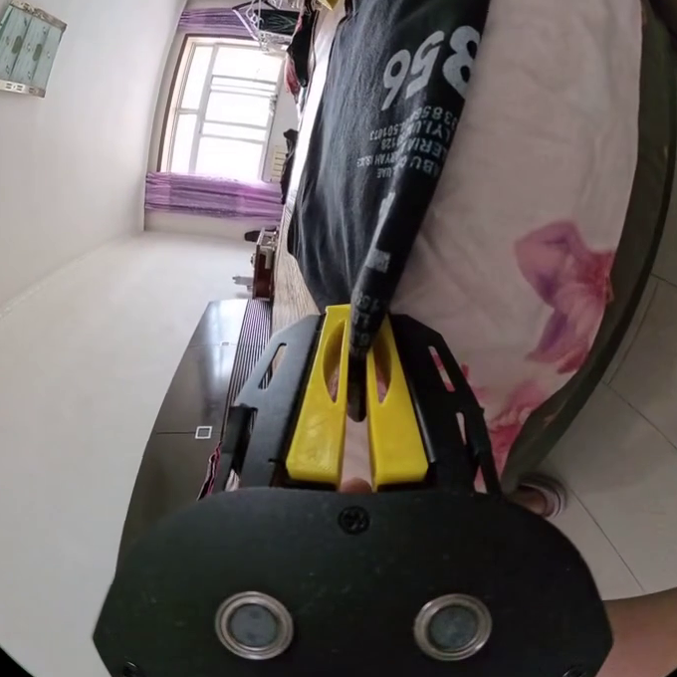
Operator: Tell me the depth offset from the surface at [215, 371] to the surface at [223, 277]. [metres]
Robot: approximately 1.24m
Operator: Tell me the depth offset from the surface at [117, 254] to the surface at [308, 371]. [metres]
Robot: approximately -2.62m
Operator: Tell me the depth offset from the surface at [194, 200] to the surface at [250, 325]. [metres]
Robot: approximately -1.24m
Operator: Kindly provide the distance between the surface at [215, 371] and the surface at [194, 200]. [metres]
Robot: approximately 3.01m
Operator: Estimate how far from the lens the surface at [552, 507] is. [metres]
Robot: approximately 0.54m
